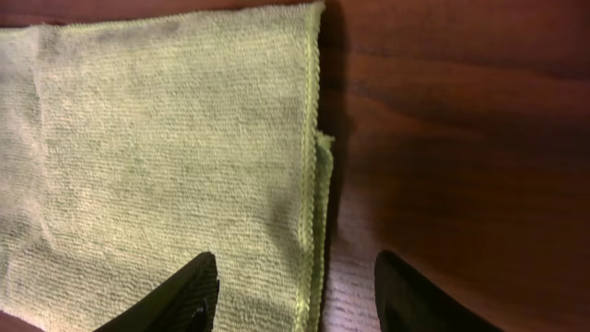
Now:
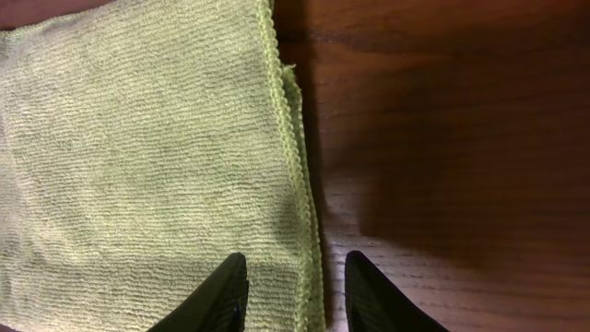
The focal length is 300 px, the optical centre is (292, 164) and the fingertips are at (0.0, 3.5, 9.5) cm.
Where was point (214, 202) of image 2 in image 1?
[226, 229]
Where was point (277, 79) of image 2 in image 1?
[311, 131]
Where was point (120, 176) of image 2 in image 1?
[138, 185]
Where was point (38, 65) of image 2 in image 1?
[87, 68]
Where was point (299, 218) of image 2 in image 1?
[301, 265]
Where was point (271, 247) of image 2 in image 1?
[270, 286]
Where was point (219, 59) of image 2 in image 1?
[259, 99]
